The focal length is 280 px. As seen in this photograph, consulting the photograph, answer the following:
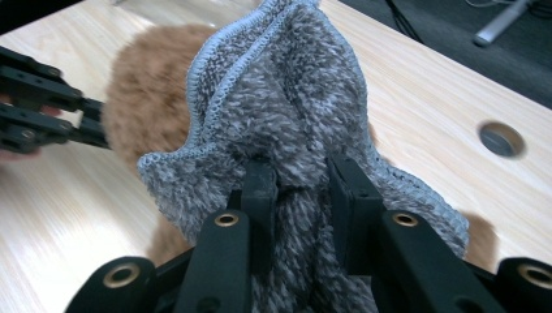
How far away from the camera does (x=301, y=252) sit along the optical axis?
88mm

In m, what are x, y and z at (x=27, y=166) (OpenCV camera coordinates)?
(-0.243, 0.010, 0.276)

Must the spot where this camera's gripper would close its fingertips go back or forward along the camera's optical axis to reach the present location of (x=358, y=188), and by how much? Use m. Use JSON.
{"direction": "back", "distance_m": 0.034}

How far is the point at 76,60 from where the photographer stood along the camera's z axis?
1.156 ft

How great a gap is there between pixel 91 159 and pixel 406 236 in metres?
0.306

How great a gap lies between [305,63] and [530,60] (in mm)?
1787

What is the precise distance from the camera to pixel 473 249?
0.808ft

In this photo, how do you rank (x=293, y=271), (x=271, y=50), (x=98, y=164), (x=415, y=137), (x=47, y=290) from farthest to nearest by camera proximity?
(x=415, y=137), (x=98, y=164), (x=47, y=290), (x=271, y=50), (x=293, y=271)

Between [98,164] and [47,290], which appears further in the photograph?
[98,164]

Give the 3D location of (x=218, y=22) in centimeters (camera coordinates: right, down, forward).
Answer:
(-8.1, -18.9, 39.9)

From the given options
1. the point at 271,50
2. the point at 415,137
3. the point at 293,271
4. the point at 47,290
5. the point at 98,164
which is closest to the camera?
the point at 293,271

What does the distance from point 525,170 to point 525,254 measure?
9.2 centimetres

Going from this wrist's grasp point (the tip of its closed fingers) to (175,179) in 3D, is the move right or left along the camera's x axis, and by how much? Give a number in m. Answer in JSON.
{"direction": "left", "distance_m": 0.044}

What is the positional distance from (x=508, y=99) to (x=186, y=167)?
40.5 centimetres

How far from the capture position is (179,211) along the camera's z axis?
9.7 centimetres

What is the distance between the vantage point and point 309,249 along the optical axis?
8.9 cm

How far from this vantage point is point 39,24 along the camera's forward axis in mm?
386

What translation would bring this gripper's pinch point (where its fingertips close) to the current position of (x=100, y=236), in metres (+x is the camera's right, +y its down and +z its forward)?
(-0.160, 0.063, 0.131)

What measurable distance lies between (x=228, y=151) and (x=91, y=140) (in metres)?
0.187

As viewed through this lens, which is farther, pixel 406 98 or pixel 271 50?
pixel 406 98

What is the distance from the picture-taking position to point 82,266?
0.231 m

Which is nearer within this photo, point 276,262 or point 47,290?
point 276,262

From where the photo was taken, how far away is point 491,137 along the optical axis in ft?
1.023

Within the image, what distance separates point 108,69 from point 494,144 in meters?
0.455

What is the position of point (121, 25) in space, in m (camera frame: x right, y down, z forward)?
(-0.213, -0.181, 0.389)

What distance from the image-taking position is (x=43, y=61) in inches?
13.74

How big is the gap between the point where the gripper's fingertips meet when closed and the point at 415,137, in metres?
0.244
